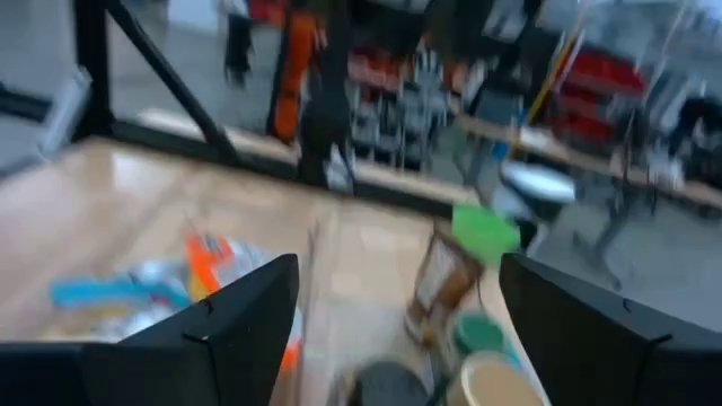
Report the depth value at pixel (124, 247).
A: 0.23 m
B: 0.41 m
B
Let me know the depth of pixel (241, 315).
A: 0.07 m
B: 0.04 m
A
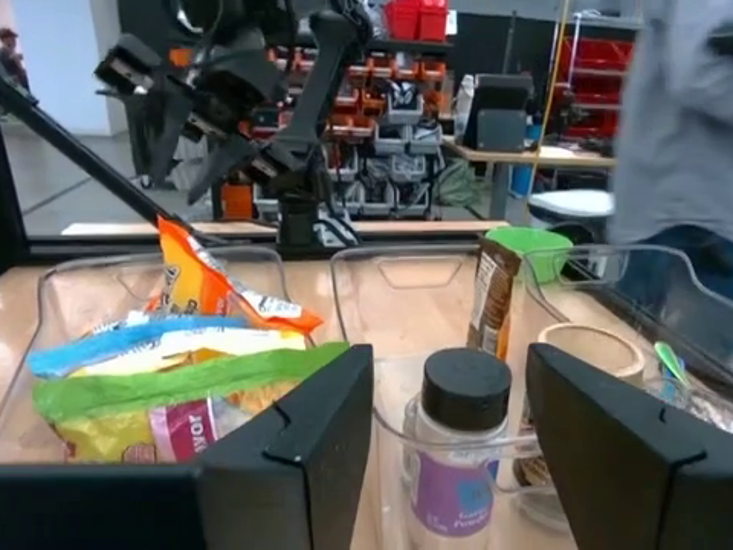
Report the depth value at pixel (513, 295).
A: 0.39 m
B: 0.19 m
A
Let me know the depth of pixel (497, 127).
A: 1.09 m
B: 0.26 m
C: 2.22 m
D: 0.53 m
C
